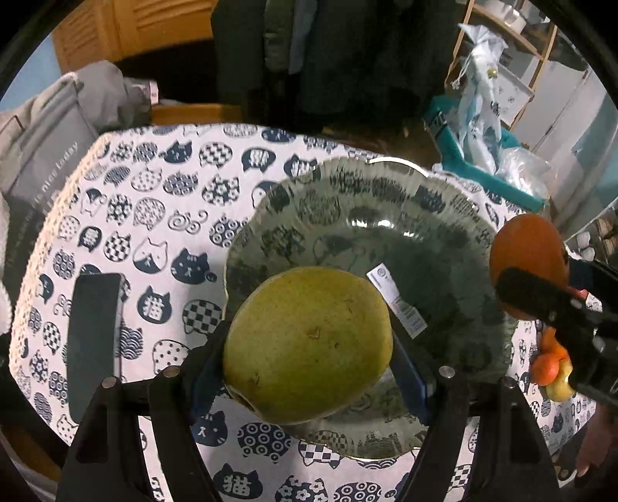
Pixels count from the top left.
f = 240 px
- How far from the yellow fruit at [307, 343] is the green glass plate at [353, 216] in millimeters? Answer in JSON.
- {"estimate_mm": 184}
